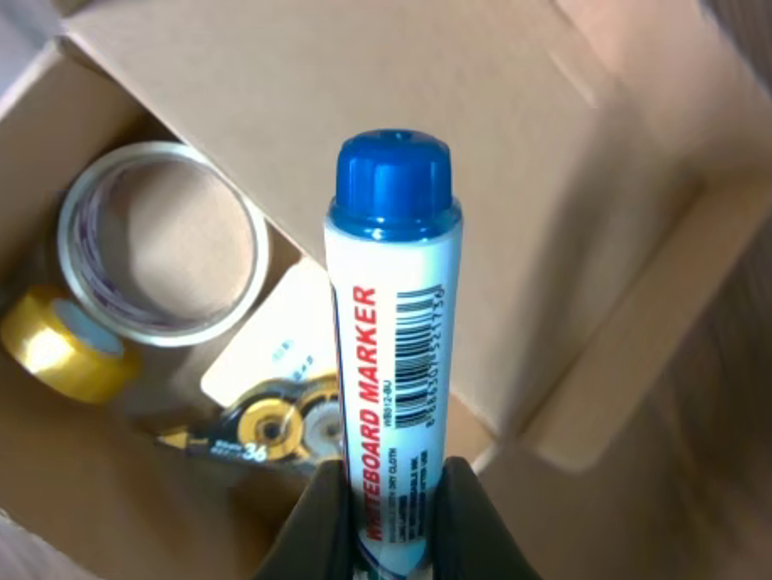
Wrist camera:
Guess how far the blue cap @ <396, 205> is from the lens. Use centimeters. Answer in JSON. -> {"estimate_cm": 5.6}
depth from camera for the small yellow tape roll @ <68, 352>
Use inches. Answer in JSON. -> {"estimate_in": 8.7}
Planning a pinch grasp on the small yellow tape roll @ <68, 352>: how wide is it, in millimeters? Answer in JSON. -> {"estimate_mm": 31}
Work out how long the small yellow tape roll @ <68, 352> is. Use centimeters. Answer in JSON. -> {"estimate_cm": 5.3}
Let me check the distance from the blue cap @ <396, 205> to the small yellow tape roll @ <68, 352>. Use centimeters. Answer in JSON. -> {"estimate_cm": 21.4}
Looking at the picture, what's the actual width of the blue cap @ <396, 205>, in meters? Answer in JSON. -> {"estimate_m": 0.012}
